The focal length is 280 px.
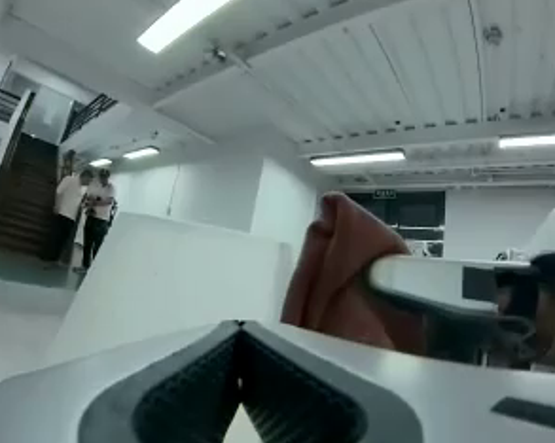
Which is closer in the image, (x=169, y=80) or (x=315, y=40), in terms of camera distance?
(x=315, y=40)

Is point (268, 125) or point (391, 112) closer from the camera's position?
point (391, 112)

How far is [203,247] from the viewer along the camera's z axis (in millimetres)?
170

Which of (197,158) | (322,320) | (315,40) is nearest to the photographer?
(322,320)

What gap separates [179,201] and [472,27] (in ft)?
13.814

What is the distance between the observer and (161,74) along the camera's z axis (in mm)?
2795

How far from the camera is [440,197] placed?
14.500 ft

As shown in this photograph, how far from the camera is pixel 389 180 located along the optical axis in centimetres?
456.3

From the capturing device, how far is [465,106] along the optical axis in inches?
105.11

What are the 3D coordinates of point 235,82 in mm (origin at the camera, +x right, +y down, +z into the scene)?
(-423, -1495, 2812)

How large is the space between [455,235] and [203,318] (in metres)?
4.962

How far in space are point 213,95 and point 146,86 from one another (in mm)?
879

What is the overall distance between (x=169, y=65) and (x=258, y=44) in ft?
3.652

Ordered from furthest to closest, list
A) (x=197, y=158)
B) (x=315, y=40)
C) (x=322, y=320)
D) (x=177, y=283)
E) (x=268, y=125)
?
(x=197, y=158)
(x=268, y=125)
(x=315, y=40)
(x=322, y=320)
(x=177, y=283)

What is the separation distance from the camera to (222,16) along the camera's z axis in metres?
1.921

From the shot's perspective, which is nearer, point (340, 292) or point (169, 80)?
point (340, 292)

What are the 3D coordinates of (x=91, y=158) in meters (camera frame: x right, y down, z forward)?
(-3.877, -1.274, 5.110)

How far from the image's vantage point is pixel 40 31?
1971mm

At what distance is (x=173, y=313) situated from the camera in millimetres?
154

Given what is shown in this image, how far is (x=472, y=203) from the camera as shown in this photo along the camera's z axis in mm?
4132

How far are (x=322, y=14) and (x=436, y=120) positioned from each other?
197.5 centimetres

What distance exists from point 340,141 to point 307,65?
1.509 metres

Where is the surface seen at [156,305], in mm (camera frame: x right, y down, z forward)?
(-69, 50, 154)
